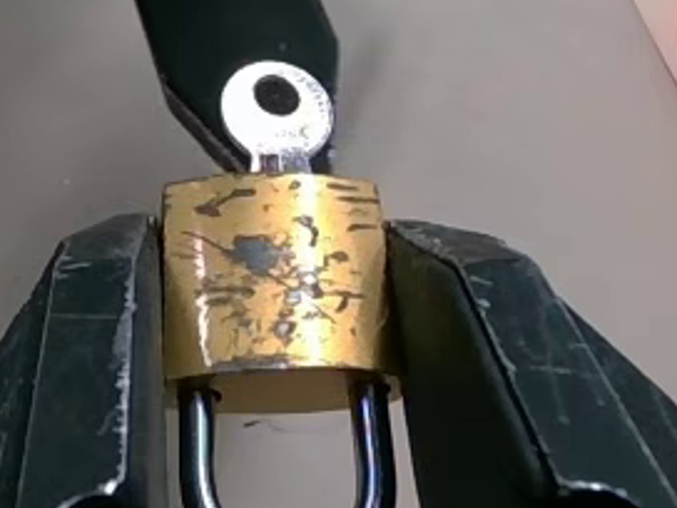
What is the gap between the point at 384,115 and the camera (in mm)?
271

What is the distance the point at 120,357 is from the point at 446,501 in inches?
1.18

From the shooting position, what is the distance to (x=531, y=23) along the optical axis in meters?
0.331

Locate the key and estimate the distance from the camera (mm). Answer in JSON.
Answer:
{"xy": [277, 110], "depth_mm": 121}

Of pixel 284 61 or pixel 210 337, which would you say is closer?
pixel 210 337

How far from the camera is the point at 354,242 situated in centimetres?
10.0

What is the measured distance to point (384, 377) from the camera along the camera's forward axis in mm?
98

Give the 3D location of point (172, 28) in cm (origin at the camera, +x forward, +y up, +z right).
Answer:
(14.1, 3.3, -2.4)

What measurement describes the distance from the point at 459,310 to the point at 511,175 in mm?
205

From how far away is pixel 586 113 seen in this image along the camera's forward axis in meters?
0.317

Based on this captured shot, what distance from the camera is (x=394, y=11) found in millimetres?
300

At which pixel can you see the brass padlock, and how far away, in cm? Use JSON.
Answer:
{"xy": [272, 292], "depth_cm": 9.5}

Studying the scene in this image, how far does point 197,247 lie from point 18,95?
136 millimetres

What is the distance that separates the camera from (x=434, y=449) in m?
0.088

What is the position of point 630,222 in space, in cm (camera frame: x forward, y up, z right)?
(29.5, 1.0, 8.3)

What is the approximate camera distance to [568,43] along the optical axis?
13.19 inches

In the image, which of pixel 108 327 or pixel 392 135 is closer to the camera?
pixel 108 327

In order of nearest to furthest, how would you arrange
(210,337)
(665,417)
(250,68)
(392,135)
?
1. (665,417)
2. (210,337)
3. (250,68)
4. (392,135)

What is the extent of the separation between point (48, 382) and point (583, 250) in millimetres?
227
